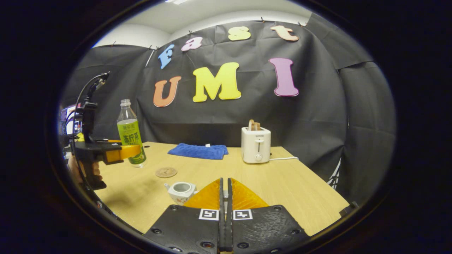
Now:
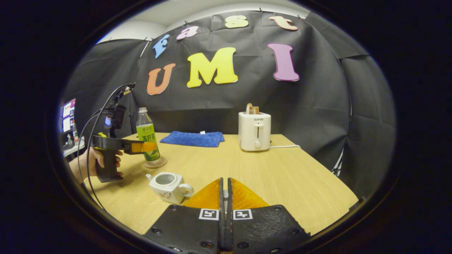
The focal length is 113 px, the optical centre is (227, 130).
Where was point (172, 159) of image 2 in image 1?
[181, 170]
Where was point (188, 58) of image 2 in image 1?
[194, 72]
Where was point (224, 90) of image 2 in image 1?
[228, 106]
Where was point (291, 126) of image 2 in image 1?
[290, 139]
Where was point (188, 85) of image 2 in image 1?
[194, 100]
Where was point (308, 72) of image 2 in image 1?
[308, 85]
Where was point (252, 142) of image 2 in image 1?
[254, 155]
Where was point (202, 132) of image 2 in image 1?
[207, 144]
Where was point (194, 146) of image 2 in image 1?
[201, 159]
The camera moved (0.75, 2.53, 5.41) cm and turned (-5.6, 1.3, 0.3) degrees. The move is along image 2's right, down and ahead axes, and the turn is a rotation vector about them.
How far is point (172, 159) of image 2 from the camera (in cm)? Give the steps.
In image 1: (181, 170)
Lens distortion: too large to triangulate
Estimated depth ≈ 37.9 cm
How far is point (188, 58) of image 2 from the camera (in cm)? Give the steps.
In image 1: (194, 72)
Lens distortion: too large to triangulate
Estimated depth ≈ 65.3 cm
